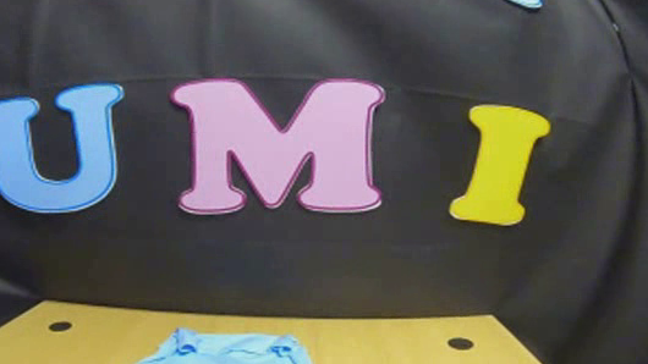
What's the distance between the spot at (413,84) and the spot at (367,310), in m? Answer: Best guess: 0.565 m.
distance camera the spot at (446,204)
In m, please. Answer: It's about 0.741 m away.
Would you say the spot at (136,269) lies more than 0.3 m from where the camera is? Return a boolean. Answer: True
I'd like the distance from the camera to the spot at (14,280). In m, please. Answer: Somewhere near 0.611 m.
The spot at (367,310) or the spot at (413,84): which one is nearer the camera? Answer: Going with the spot at (413,84).
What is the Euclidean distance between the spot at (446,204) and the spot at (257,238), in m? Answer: That's roughly 0.403 m.
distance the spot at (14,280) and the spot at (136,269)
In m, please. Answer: approx 0.331 m
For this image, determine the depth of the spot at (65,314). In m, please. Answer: Depth: 0.673 m.
